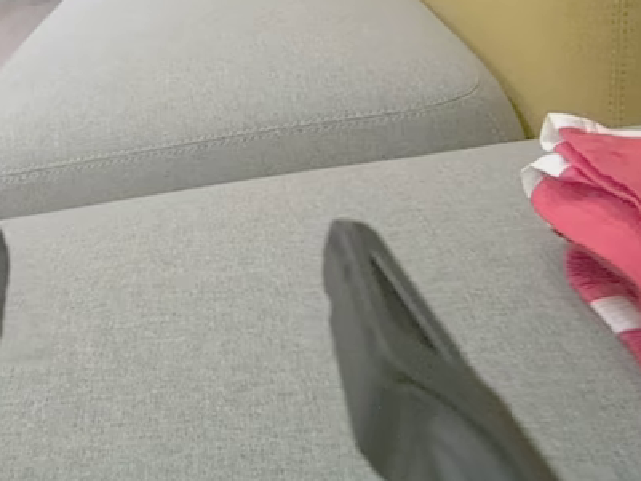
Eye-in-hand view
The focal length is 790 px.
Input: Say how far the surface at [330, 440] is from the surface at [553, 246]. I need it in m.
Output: 0.15 m or so.
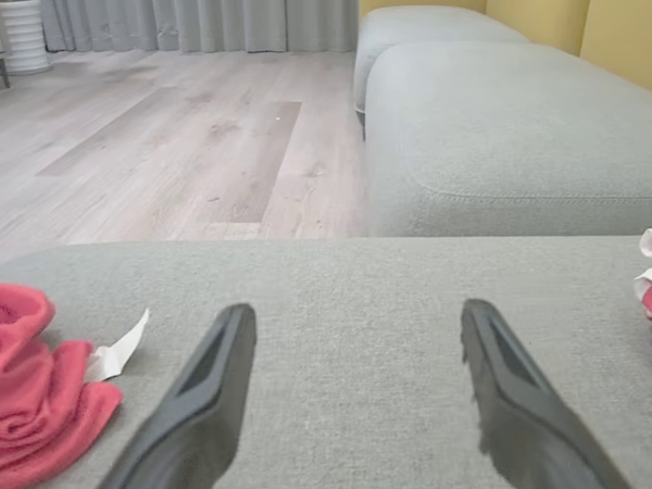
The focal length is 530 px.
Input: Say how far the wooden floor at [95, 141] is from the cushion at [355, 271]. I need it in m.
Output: 1.80 m or so.
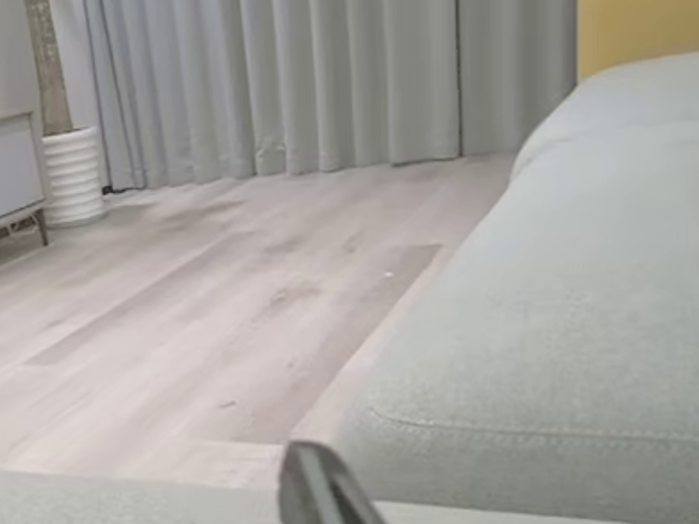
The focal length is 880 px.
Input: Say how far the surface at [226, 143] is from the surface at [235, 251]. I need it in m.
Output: 1.54 m or so.
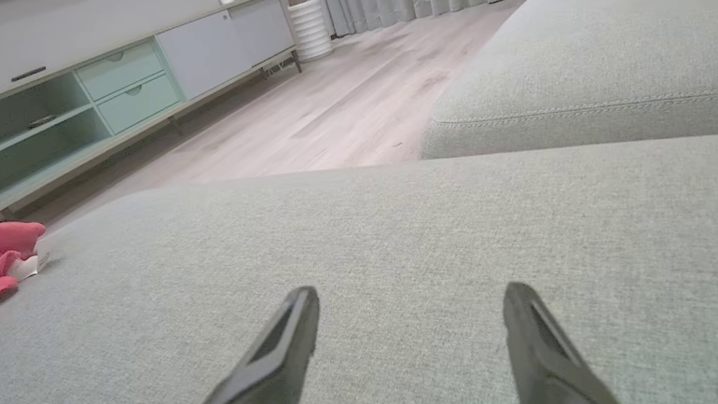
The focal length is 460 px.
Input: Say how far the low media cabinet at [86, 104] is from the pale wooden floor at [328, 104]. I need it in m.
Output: 1.02 m or so.
